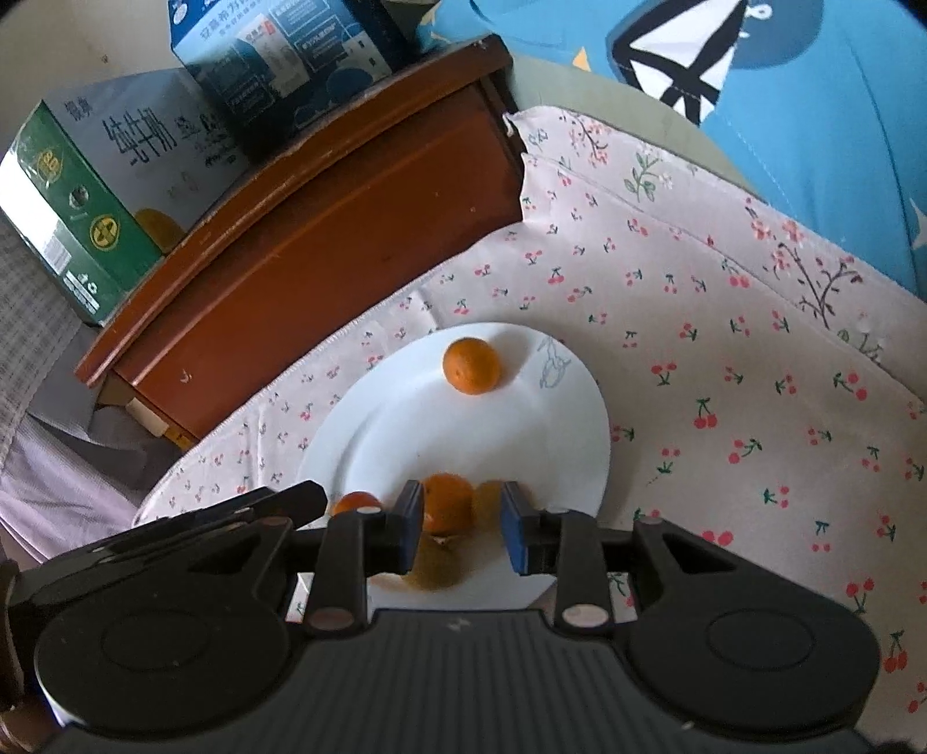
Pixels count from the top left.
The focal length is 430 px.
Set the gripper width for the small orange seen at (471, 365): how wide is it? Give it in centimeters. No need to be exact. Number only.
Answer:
3
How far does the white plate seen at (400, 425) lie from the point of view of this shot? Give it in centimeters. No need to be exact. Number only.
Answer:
28
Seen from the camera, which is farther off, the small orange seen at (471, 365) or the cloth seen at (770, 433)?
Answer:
small orange
